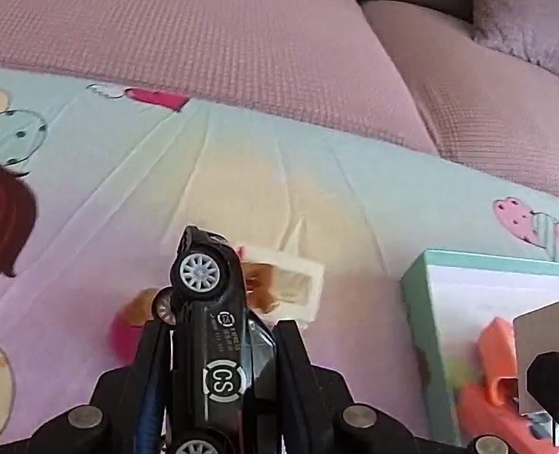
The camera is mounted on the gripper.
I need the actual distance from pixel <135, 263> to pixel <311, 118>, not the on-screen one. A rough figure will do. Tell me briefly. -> Taking depth into account, pixel <135, 263> and pixel <311, 118> are 25 cm apart.
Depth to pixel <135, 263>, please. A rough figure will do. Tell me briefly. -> In this image, the depth of pixel <135, 263> is roughly 23 cm.
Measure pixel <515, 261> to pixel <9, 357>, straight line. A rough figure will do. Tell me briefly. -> Pixel <9, 357> lies at a distance from pixel <515, 261> of about 32 cm.
